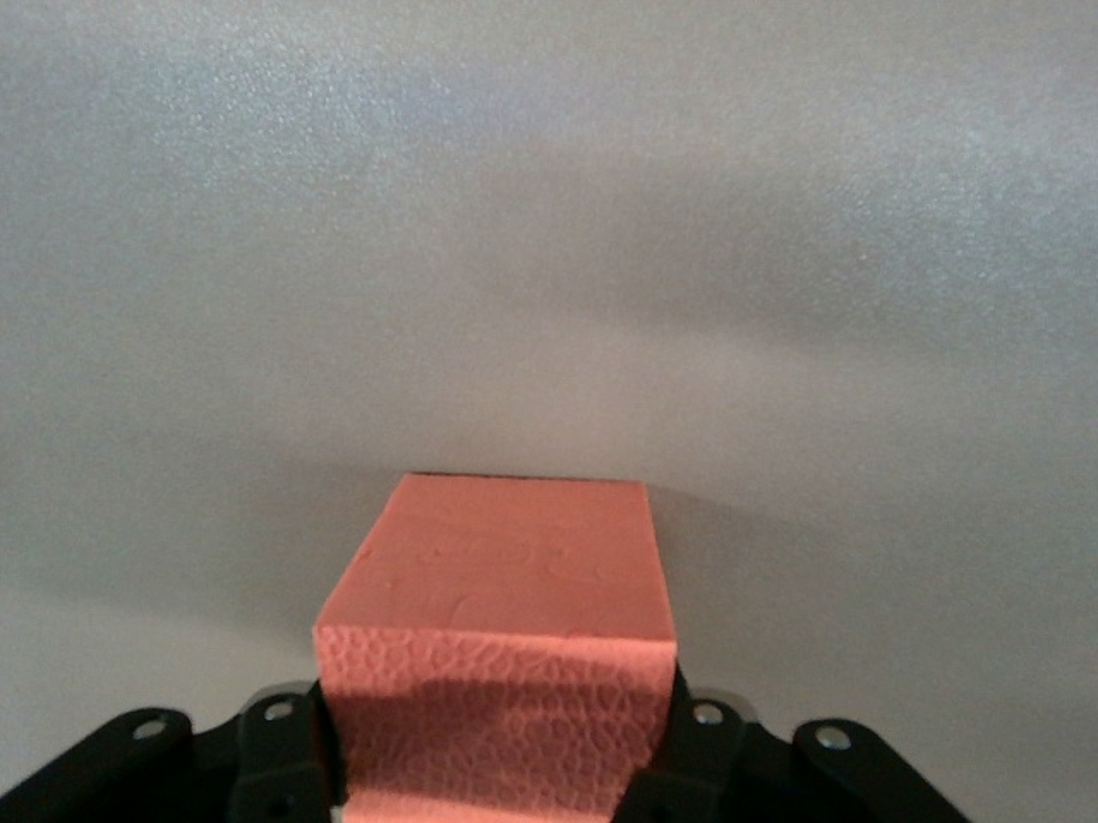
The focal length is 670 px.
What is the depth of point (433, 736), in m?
0.115
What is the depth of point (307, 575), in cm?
18.2
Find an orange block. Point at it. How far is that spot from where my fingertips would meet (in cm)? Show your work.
Where the fingertips would meet: at (512, 670), depth ≈ 16.4 cm
Orange block: at (493, 635), depth ≈ 10.8 cm
Forward = object depth − fingertip depth = 10.8 − 16.4 = -5.6 cm
Right of the fingertips ≈ 0.0 cm
Down from the fingertips ≈ -2.7 cm
Distance = √(forward² + right² + down²) = √((-5.6)² + 0.0² + (-2.7)²) = 6.2 cm
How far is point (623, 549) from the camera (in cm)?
13.3
